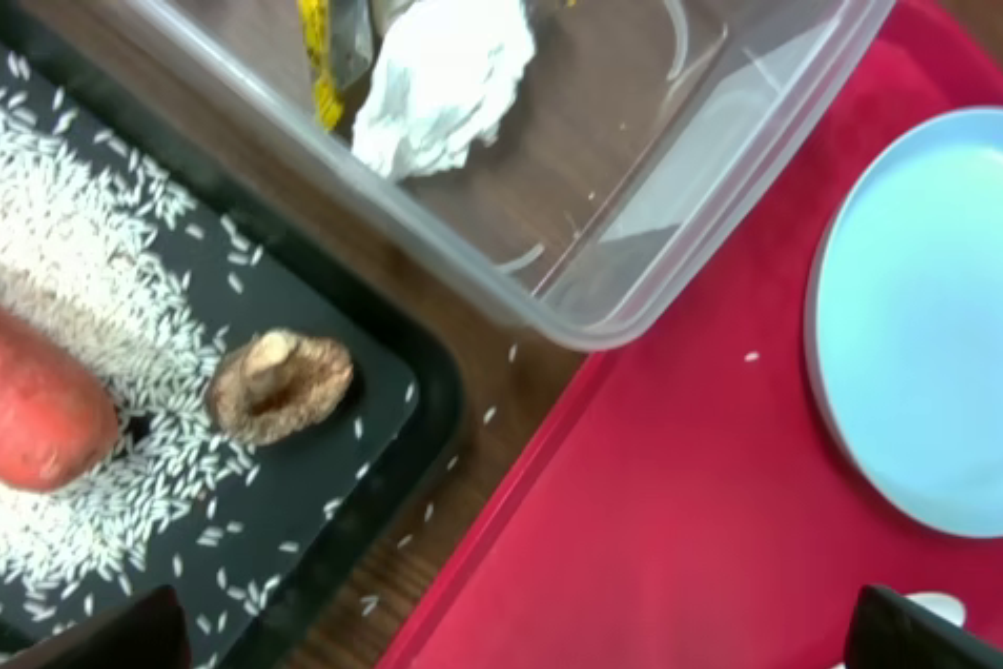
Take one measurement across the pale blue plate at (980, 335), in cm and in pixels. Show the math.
Actual size ≈ 18.8 cm
Edge pixels: (983, 110), (983, 535)
Size in the image = 535 − 110 = 425 px
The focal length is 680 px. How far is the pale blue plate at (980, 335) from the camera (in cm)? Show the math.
Distance = focal length × actual size ÷ size in the image = 680 × 18.8 ÷ 425 = 30.1 cm
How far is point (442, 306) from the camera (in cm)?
25.6
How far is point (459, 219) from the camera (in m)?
0.256
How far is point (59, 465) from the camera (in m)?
0.192
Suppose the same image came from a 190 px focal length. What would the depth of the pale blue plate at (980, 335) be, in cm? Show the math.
Distance = focal length × actual size ÷ size in the image = 190 × 18.8 ÷ 425 = 8.4 cm
